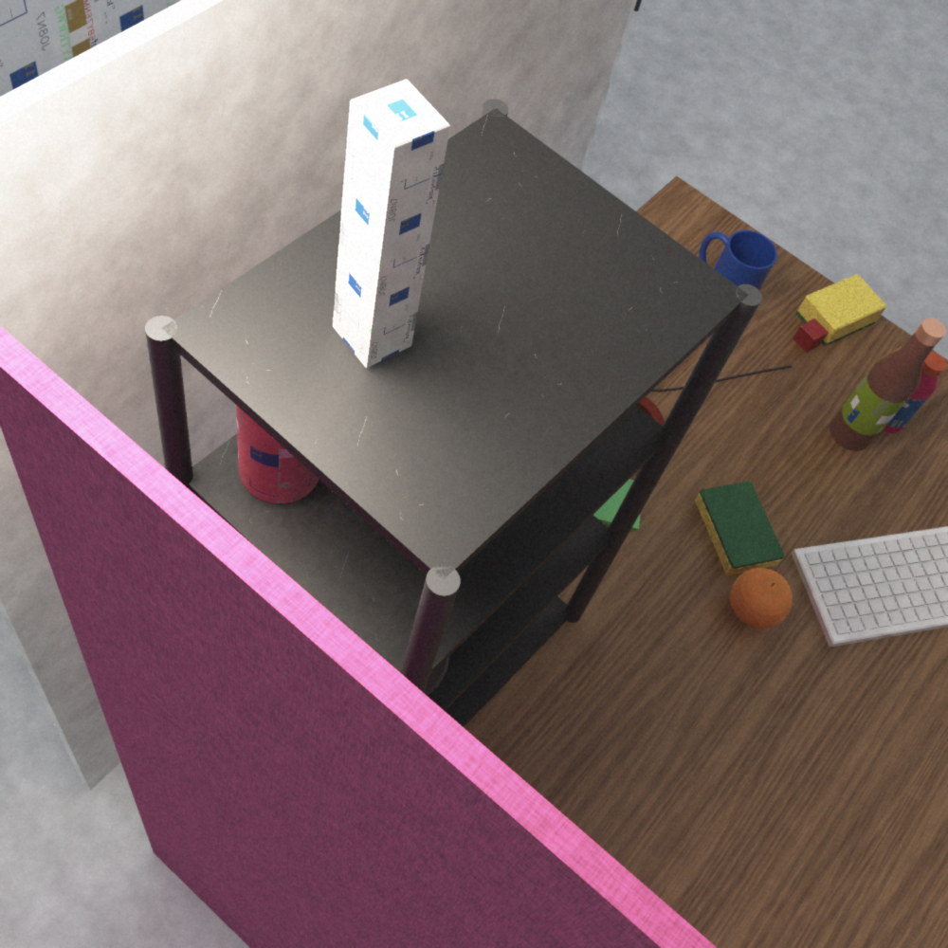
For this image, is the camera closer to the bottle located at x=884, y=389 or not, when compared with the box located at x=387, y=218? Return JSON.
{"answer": false}
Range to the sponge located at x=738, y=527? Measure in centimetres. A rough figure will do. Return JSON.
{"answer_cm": 142}
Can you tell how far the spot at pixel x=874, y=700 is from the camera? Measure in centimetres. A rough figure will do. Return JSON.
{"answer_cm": 135}
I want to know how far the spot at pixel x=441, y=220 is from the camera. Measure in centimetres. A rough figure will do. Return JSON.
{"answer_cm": 84}
